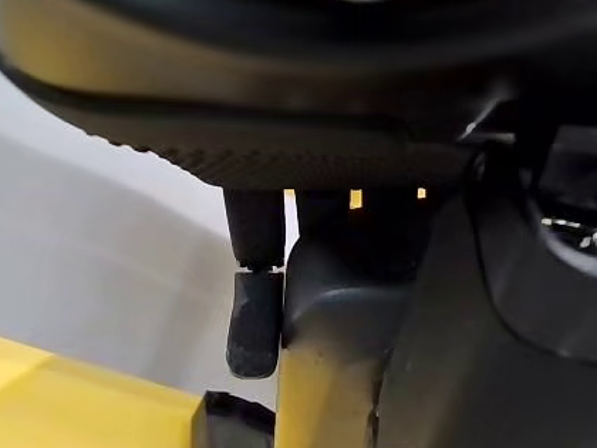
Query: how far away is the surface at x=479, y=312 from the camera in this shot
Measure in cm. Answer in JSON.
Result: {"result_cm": 6.5}
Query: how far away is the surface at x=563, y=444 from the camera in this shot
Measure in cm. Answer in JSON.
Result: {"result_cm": 6.2}
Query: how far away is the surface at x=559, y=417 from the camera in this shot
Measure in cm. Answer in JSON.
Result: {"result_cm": 6.1}
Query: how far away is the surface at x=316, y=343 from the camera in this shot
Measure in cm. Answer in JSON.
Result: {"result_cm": 9.9}
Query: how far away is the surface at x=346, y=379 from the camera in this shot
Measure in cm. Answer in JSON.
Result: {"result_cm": 10.1}
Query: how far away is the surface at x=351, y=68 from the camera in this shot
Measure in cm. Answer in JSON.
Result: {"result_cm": 5.5}
